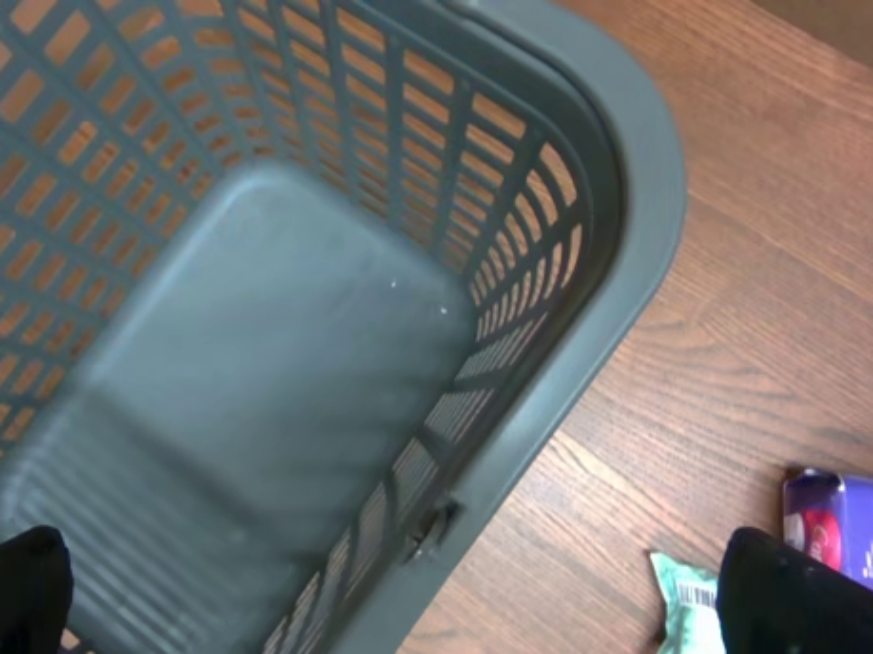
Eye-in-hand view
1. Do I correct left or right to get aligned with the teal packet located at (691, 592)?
Right.
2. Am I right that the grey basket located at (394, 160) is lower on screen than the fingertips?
No.
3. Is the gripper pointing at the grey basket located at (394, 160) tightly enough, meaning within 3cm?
Yes.
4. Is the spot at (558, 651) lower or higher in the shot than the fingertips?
Lower.
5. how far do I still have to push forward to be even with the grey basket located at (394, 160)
0.29m.
